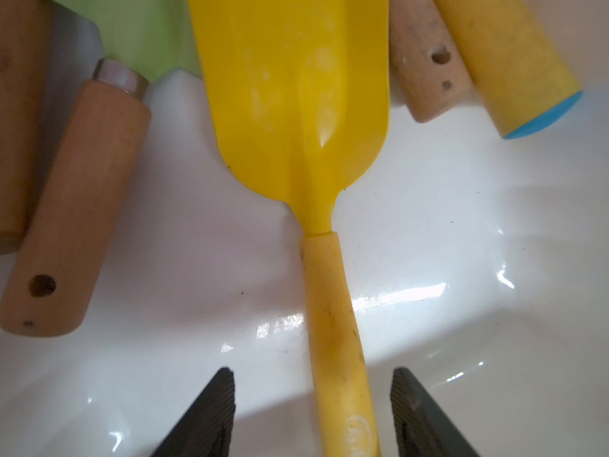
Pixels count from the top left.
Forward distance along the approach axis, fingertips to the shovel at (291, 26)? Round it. I'd say 5 centimetres.
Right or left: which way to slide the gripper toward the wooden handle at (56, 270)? I'm going with left.
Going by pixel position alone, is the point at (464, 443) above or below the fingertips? In the 2D image, the point at (464, 443) is below the fingertips.
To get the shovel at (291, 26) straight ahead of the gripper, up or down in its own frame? For pointing at the shovel at (291, 26), the required vertical shift in the gripper frame is up.
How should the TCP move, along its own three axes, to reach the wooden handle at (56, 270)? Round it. It's 8 centimetres to the left, 3 centimetres up and 1 centimetre forward in the gripper's frame.
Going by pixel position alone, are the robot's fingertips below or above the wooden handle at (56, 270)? In the 2D image, the robot's fingertips are below the wooden handle at (56, 270).
